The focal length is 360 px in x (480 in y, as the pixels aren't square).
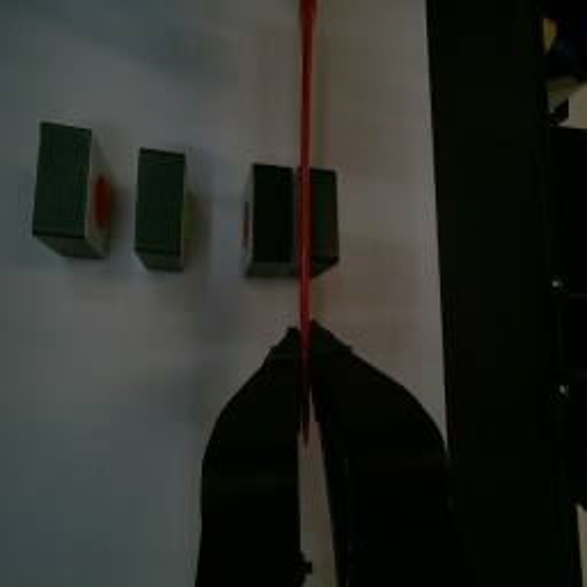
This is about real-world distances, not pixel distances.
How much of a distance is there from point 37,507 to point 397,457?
0.564ft

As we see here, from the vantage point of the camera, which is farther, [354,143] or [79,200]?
[354,143]

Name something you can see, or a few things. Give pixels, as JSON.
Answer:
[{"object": "red knife", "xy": [306, 161]}]

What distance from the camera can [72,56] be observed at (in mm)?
180

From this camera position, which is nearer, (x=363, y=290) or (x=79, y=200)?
(x=79, y=200)

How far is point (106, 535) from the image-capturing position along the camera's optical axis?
165 mm

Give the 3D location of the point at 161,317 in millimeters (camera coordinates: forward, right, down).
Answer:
(177, -67, 9)

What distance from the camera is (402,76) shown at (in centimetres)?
22.3

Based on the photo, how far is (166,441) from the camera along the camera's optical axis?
172 millimetres

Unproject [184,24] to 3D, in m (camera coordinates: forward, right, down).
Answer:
(0.194, -0.061, -0.112)

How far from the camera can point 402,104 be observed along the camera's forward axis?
0.724 feet

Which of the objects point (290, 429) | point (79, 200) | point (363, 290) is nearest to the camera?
point (290, 429)

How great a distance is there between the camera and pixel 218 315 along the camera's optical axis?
0.18 m

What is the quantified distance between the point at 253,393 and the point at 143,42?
169 millimetres

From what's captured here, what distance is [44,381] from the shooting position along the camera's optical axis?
16.5cm

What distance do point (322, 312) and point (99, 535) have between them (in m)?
0.14

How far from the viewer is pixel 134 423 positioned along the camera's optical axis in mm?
171

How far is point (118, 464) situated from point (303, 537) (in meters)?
0.10
